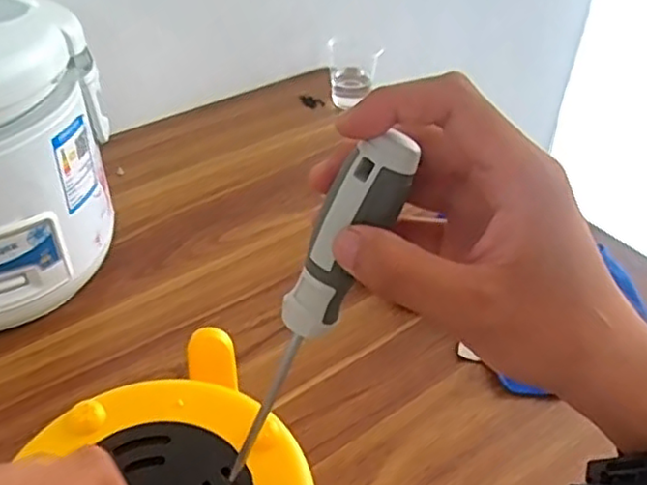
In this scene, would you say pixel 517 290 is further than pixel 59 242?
No

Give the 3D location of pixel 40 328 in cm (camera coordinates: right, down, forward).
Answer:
(-23.4, 7.1, 53.9)

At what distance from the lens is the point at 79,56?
51.5 cm

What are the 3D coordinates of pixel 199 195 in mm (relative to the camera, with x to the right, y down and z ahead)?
(-131, -50, 690)

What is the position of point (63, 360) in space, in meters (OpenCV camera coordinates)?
(-0.203, 0.093, 0.511)

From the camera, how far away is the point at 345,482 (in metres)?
0.440

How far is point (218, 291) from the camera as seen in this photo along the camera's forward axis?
571 mm

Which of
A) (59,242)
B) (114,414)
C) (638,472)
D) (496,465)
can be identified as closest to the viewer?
(638,472)

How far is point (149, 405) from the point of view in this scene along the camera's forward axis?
342 millimetres

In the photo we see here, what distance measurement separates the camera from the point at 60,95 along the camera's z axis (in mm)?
479

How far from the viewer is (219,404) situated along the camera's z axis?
344 mm

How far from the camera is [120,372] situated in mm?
508

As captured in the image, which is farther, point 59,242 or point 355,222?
point 59,242

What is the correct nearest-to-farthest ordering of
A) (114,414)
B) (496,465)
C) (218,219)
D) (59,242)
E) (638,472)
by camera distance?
1. (638,472)
2. (114,414)
3. (496,465)
4. (59,242)
5. (218,219)

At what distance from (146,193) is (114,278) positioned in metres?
0.136

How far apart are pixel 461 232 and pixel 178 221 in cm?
43.6

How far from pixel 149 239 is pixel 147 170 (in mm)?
131

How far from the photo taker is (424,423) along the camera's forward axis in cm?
47.5

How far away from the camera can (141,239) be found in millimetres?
625

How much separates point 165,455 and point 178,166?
0.464m

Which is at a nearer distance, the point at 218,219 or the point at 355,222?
the point at 355,222

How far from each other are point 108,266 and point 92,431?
28.5cm

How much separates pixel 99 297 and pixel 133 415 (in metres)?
0.251
